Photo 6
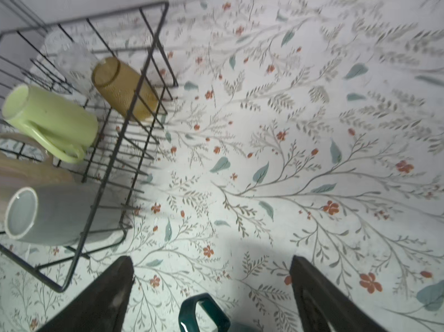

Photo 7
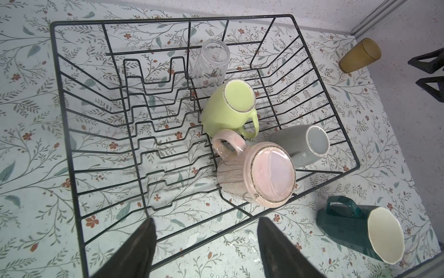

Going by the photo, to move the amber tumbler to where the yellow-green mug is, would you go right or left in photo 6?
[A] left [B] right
A
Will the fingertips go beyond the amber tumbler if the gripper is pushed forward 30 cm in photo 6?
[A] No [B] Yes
B
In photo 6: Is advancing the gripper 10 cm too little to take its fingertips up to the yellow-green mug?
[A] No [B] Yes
B
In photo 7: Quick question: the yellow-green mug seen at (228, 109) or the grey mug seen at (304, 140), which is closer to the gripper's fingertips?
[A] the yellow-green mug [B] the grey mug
A
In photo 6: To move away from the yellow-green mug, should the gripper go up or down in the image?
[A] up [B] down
B
